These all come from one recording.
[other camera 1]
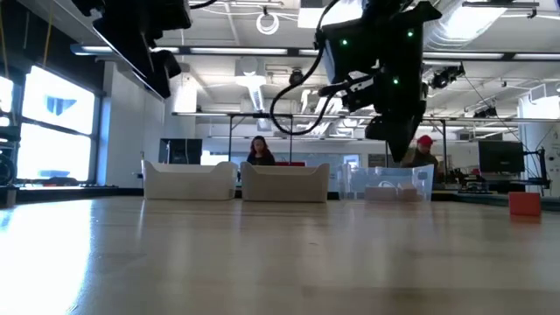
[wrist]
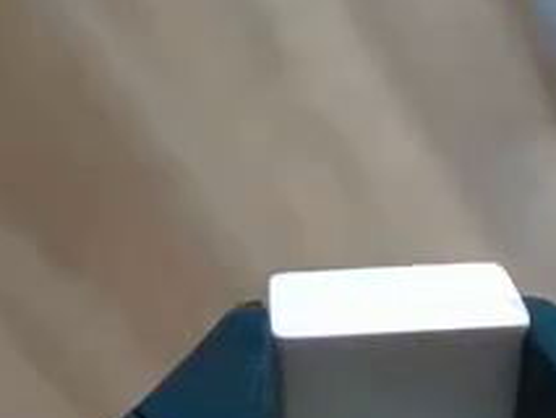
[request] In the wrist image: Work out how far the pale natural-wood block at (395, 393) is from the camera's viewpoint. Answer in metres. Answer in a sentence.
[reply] The depth is 0.098 metres.
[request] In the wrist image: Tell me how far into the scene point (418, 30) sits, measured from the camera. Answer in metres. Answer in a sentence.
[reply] The camera is 0.223 metres from point (418, 30).
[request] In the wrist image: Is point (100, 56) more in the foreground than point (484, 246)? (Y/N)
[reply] Y
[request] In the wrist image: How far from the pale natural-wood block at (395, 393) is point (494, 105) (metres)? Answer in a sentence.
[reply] It comes to 0.161 metres.
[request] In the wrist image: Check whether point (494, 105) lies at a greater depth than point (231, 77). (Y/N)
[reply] Y
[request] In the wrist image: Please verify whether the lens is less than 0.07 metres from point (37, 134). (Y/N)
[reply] N
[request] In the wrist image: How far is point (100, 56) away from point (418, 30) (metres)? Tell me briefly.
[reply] About 0.090 metres.
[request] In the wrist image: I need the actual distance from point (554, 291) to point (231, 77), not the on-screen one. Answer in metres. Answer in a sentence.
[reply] I'd say 0.138 metres.
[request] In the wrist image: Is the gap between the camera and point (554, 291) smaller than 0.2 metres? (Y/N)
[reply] N
